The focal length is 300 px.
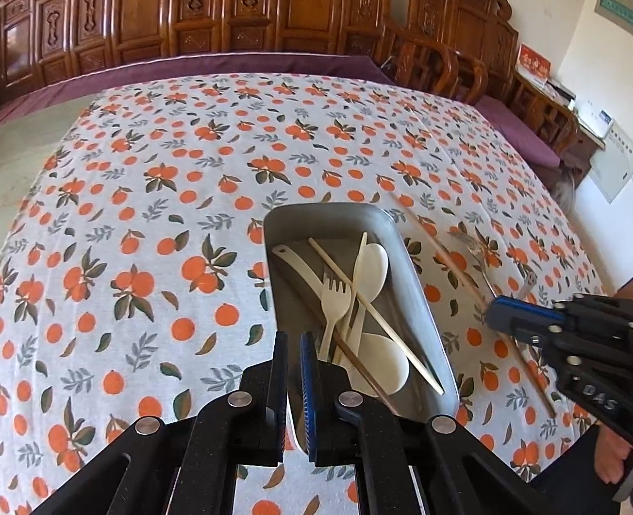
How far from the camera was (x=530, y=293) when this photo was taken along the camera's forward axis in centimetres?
32.9

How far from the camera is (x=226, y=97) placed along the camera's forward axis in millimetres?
478

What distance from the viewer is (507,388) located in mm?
246

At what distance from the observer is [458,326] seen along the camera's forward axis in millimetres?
281

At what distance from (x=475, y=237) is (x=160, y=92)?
0.62m

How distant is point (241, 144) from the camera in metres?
0.39

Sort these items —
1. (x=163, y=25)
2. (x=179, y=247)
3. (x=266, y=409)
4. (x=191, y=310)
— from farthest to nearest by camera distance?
1. (x=163, y=25)
2. (x=179, y=247)
3. (x=191, y=310)
4. (x=266, y=409)

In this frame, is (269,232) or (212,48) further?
(212,48)

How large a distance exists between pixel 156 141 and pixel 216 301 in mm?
289

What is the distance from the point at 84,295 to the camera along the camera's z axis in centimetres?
22.6

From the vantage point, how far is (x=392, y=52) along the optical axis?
996mm

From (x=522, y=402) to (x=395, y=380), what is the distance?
0.582 feet

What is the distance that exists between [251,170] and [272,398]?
1.070 feet

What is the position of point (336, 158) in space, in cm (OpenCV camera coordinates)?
(2.9, -14.0, 40.5)

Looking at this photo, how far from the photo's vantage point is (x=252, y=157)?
0.38 m

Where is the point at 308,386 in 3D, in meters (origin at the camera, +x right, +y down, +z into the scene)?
(-0.002, 0.040, 0.088)

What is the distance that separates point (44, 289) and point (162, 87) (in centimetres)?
48.2

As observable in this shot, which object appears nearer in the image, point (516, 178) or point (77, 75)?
point (516, 178)

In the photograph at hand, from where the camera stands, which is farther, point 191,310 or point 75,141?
point 75,141

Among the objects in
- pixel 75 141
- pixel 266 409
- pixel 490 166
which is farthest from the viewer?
pixel 490 166

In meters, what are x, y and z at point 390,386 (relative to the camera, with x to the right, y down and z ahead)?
(0.057, 0.097, 0.208)

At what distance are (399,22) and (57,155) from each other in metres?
1.40

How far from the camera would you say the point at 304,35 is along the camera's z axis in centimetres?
99.6
